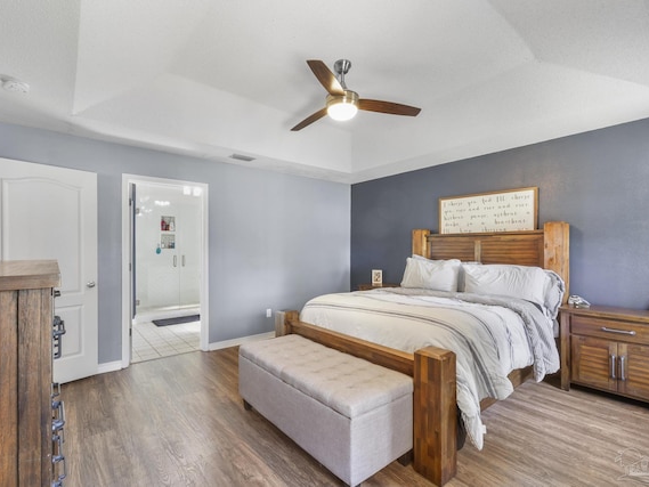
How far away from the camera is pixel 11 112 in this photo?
262 cm

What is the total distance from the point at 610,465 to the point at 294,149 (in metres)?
3.84

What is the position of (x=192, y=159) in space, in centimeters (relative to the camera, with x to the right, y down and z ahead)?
(-159, -101, 385)

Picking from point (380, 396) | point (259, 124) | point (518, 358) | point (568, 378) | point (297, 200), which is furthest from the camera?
point (297, 200)

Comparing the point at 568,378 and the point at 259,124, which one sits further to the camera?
the point at 259,124

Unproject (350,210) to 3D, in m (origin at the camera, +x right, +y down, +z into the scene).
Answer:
(0.44, -0.57, 5.61)

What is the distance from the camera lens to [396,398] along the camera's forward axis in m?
1.81

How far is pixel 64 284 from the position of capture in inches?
116

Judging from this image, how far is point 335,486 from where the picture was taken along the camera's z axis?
176 cm

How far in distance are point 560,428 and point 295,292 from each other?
330 centimetres

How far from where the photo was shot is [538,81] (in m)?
2.77

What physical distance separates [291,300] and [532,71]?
375cm

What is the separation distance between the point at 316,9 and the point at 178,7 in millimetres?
827

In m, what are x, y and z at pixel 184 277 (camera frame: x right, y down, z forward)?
(-2.77, 0.67, 6.33)

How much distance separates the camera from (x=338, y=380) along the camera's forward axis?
73.8 inches

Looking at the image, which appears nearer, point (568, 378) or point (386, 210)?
point (568, 378)

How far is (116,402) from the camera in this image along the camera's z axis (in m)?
2.64

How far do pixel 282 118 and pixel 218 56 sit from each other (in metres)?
1.20

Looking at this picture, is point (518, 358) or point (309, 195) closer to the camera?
point (518, 358)

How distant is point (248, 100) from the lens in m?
3.44

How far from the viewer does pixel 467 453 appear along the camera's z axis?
6.80 feet

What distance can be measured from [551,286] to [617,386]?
88 cm

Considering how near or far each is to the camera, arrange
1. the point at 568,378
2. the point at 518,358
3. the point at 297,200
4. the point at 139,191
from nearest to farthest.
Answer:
1. the point at 518,358
2. the point at 568,378
3. the point at 297,200
4. the point at 139,191
